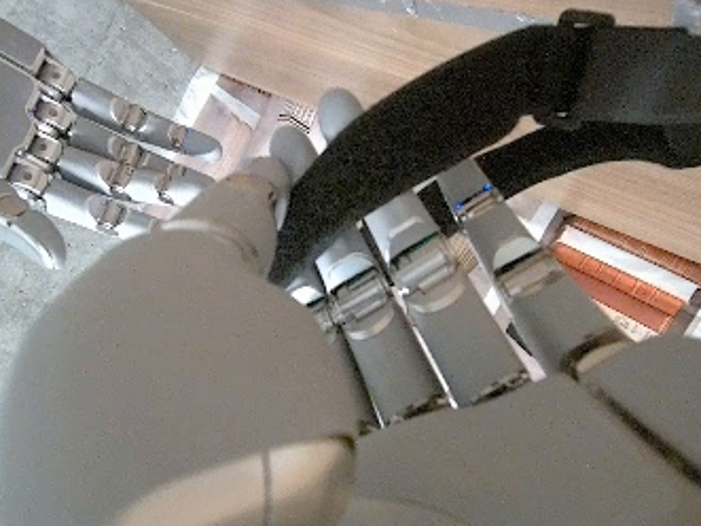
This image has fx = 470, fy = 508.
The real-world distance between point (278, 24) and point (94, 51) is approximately 44.2 cm.
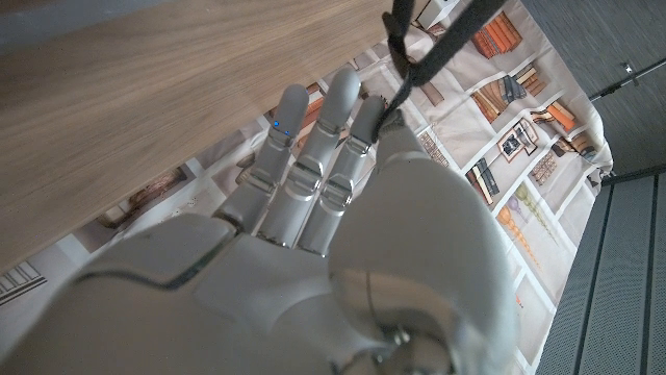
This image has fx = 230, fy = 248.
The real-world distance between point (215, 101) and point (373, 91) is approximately 38.8 cm.
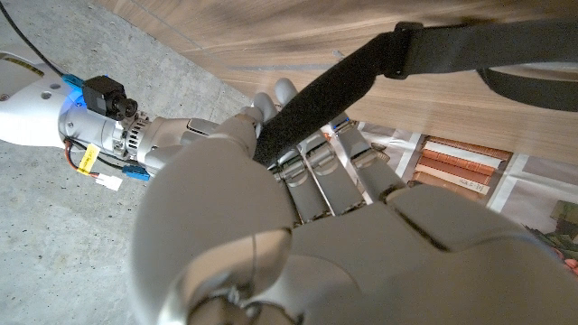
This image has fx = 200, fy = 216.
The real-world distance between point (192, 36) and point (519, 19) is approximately 55.4 cm.
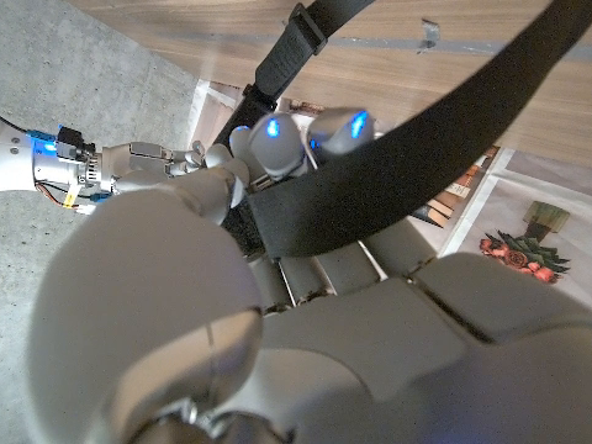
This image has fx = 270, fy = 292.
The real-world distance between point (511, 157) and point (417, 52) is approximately 26.6 cm.
